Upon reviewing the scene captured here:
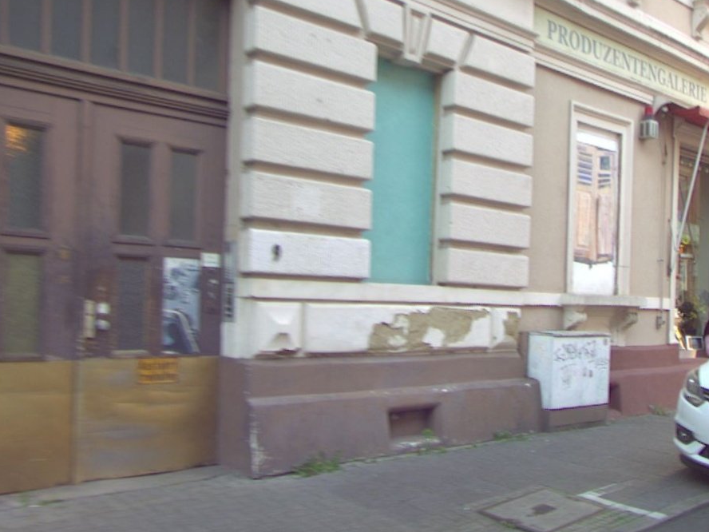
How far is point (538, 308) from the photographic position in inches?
348

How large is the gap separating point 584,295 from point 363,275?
3.31 m

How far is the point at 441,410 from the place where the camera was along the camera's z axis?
7.30 m

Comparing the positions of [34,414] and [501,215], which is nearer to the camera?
[34,414]

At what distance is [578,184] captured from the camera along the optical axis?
9.44 metres

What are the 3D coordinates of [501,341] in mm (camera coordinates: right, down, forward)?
(1522, 746, 8116)

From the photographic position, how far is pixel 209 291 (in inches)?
245

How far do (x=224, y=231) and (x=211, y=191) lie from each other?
31 cm

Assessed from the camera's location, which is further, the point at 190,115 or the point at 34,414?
the point at 190,115

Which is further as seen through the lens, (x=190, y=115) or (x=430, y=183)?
(x=430, y=183)

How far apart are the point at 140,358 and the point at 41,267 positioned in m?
0.95

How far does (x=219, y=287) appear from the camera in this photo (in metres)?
6.28

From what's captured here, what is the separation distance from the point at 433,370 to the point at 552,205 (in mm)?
2725

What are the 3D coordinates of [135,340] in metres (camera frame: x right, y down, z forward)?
(-1.61, 0.53, 5.84)

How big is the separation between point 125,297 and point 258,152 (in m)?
1.45

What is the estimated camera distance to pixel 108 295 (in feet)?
18.7

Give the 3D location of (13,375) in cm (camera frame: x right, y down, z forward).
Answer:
(-227, 70, 527)

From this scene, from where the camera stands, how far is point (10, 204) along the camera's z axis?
5.28 metres

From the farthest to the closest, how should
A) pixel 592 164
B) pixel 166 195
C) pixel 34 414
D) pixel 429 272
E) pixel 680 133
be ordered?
pixel 680 133, pixel 592 164, pixel 429 272, pixel 166 195, pixel 34 414

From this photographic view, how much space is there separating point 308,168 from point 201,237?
3.36ft

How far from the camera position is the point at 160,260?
595cm

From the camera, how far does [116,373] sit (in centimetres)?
572

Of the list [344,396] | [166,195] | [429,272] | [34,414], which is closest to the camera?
[34,414]
